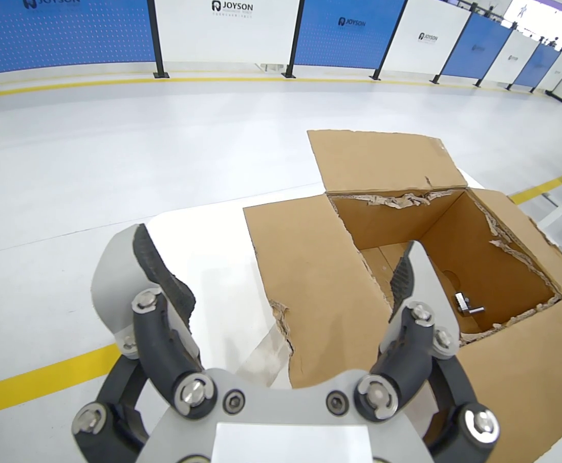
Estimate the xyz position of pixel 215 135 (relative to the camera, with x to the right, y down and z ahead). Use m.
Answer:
(-0.498, -0.728, 1.846)

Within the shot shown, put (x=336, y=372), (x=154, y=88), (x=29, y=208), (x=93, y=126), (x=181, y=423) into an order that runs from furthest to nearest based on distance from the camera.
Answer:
(x=154, y=88)
(x=93, y=126)
(x=29, y=208)
(x=336, y=372)
(x=181, y=423)

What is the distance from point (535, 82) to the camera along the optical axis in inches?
178.77

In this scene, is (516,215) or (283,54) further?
(283,54)

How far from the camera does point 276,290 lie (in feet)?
0.821

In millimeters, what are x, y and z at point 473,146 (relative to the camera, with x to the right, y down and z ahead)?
(2030, -896, 2468)

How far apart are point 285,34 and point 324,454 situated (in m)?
3.325

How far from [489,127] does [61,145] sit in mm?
4330

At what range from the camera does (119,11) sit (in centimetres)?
188.4

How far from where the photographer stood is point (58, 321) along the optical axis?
90.7 centimetres

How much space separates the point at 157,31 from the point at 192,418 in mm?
2969

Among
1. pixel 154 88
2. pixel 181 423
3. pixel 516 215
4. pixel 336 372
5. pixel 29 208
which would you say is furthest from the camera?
pixel 154 88

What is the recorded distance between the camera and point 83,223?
1.193m

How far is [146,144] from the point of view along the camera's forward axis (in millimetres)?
1660

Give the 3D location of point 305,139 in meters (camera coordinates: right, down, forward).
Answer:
(0.206, -0.758, 2.021)

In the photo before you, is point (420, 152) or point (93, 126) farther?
point (93, 126)

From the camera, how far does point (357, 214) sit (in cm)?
39.8

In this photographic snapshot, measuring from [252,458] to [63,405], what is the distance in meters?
1.129

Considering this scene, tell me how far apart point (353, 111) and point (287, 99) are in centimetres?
70.3

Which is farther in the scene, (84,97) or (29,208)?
(84,97)

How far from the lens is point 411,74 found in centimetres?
362.9

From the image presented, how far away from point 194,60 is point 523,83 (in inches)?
245.96

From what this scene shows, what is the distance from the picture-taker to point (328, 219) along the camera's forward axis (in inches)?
12.43
